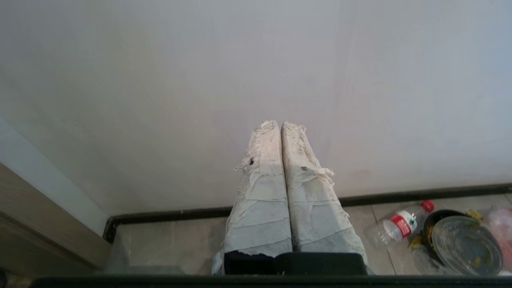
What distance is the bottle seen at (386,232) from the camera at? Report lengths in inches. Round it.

approximately 29 in

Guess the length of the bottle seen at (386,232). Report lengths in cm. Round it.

approximately 22 cm

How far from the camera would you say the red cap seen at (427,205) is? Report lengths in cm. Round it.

approximately 75 cm

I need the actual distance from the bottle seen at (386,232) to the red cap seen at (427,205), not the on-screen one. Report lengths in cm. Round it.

approximately 15 cm

